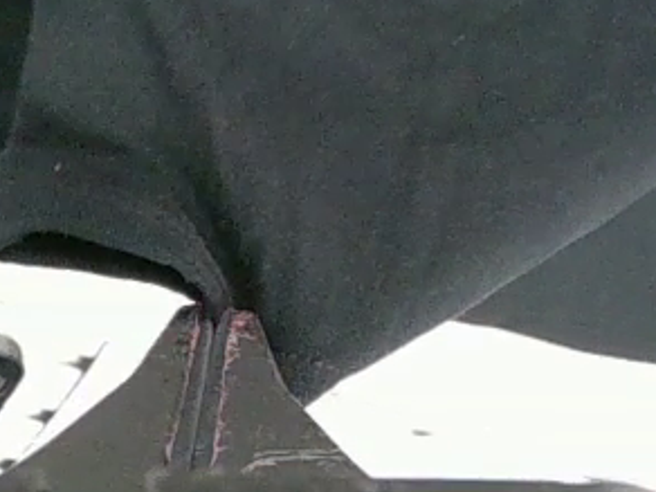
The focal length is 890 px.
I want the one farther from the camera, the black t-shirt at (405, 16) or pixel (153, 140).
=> black t-shirt at (405, 16)
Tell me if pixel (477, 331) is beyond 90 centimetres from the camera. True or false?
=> False
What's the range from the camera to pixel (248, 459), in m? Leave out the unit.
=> 0.083
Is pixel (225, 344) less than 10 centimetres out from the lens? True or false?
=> False
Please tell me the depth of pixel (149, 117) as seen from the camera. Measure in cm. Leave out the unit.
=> 22.4
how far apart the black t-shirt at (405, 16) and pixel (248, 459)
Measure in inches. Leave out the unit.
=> 7.8
